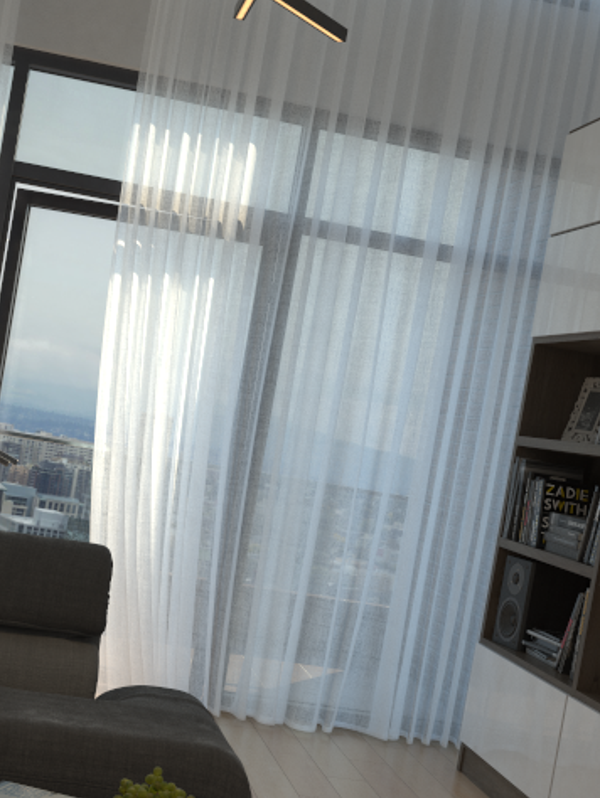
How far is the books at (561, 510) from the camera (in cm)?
540.8
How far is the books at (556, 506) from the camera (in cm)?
547.2
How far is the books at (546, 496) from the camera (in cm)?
566.7
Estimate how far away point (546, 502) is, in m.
5.55
